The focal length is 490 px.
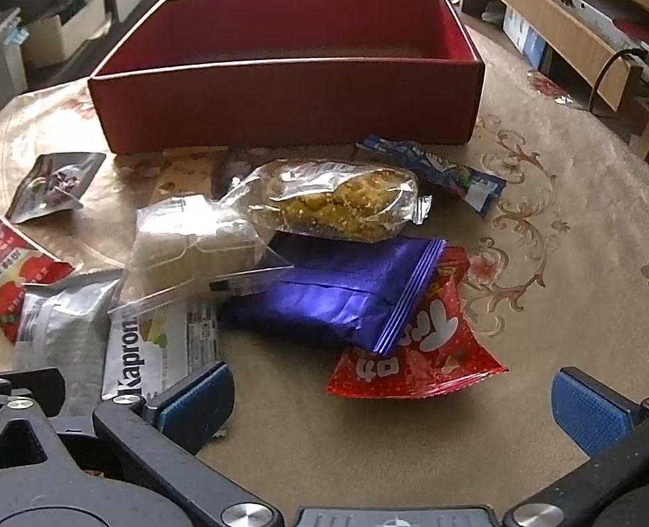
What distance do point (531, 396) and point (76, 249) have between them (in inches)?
11.09

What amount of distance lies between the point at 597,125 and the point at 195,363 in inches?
14.22

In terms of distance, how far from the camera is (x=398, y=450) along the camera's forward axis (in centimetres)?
20.4

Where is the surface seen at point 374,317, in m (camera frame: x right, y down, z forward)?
(0.021, 0.024, 0.213)

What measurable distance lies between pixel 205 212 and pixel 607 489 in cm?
21.2

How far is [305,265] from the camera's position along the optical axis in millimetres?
241

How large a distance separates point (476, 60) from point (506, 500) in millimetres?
263

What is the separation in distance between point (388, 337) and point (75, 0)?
1.091 meters

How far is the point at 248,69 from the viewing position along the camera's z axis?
0.303 m

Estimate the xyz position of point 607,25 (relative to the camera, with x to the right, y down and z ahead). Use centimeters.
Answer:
(31.3, -27.6, 44.7)

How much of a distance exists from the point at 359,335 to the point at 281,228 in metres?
0.069

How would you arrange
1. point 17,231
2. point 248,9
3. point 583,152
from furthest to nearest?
point 248,9 → point 583,152 → point 17,231

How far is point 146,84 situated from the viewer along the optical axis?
31.1 centimetres

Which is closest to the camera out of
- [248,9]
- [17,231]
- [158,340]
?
[158,340]

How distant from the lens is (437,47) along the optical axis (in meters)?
0.411

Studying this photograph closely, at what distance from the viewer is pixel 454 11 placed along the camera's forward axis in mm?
360

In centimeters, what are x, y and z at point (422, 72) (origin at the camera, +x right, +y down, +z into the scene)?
(6.1, -12.5, 30.0)

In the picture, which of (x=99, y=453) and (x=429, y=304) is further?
(x=429, y=304)

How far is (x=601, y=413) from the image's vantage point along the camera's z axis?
9.2cm

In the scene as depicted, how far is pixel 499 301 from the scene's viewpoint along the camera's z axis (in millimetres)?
253

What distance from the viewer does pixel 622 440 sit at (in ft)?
0.219

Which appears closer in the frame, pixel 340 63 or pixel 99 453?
pixel 99 453

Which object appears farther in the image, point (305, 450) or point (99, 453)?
point (305, 450)
